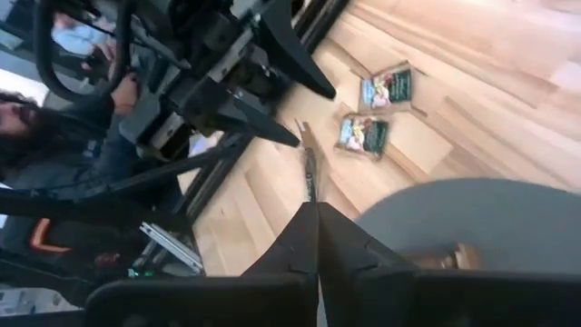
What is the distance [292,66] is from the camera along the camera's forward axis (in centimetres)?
21.5

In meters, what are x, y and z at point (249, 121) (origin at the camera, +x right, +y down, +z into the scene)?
(-0.027, -0.030, 0.202)

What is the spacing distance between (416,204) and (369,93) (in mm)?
168

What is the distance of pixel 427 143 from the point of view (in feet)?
1.133

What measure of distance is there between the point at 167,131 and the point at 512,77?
338 millimetres

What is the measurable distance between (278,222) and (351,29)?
33.9cm

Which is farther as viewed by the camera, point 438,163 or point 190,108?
point 438,163

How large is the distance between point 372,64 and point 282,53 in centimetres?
26.3

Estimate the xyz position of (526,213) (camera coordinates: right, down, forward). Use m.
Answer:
(0.216, 0.043, 0.263)

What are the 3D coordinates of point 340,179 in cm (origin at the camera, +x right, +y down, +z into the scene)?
(7.5, 1.9, 41.8)

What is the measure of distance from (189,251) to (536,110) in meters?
0.607

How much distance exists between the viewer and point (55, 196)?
0.495 m

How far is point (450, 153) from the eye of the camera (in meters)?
0.324

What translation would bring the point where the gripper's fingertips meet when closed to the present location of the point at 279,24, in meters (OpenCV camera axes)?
(-0.017, -0.117, 0.097)

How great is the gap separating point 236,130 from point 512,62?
29.7cm

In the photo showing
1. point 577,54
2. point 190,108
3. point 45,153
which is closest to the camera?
point 190,108

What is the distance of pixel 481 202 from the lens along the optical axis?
0.951 ft

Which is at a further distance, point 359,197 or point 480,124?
point 359,197

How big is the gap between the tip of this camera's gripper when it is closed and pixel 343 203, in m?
0.305

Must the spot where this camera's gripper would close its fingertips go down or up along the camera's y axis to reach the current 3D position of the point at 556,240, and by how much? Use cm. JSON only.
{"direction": "down", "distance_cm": 4.4}

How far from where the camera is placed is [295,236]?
7.6 centimetres

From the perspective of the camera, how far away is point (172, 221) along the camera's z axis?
25.34 inches

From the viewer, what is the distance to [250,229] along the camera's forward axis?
1.740 ft

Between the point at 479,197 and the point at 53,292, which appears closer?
the point at 479,197

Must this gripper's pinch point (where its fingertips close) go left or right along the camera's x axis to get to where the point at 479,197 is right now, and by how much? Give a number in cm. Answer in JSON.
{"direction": "right", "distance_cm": 18.2}

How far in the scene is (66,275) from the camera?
0.668 meters

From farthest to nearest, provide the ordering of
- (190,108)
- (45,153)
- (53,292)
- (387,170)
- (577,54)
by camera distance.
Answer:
(45,153), (53,292), (387,170), (577,54), (190,108)
